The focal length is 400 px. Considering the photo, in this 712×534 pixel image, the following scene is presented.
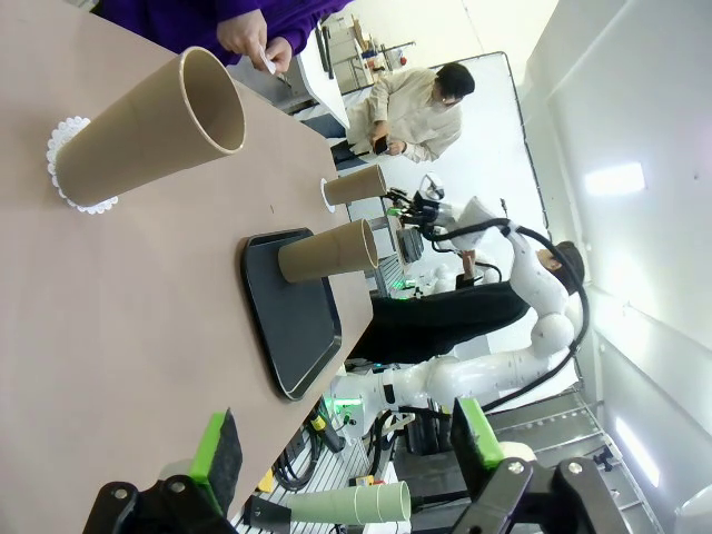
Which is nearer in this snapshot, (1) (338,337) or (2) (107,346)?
(2) (107,346)

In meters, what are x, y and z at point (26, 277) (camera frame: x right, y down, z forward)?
(-0.235, 0.001, 0.227)

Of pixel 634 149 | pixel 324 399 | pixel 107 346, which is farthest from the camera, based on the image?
pixel 634 149

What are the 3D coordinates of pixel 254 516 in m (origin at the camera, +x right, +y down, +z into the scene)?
(-0.168, 0.427, 0.614)

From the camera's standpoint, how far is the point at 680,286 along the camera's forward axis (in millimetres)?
2046

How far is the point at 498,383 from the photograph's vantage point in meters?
1.019

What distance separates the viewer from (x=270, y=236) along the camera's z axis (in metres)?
0.640

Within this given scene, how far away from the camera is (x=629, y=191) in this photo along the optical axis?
2544 millimetres

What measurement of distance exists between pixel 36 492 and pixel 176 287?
0.860 ft

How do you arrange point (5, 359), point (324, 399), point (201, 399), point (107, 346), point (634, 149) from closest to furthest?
point (5, 359)
point (107, 346)
point (201, 399)
point (324, 399)
point (634, 149)

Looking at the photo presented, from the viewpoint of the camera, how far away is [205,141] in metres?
0.240

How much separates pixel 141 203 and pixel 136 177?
0.118 m

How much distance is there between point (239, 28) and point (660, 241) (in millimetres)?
2903

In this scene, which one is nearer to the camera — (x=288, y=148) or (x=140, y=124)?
(x=140, y=124)

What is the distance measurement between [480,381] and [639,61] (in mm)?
2615

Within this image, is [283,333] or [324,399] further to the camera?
[324,399]

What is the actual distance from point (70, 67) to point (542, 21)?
4643 mm

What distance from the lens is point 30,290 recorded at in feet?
0.754

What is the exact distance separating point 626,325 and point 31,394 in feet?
11.997

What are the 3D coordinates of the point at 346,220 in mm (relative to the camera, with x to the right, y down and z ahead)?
(-8, -174, 1275)

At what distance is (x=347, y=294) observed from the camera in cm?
107.0

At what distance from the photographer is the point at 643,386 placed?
255.9 centimetres

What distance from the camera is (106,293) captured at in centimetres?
30.8
